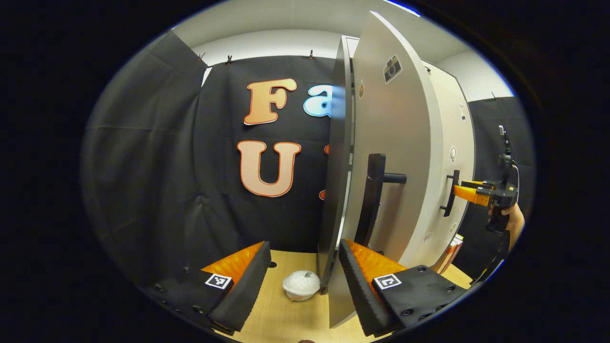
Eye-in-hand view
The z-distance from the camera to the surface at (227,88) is sixty-nine centimetres.
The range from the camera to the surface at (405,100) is eleven centimetres.
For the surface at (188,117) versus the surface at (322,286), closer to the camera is the surface at (322,286).
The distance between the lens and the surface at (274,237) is eighty-four centimetres.
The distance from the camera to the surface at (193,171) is sixty-three centimetres.
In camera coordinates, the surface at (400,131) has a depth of thirteen centimetres.
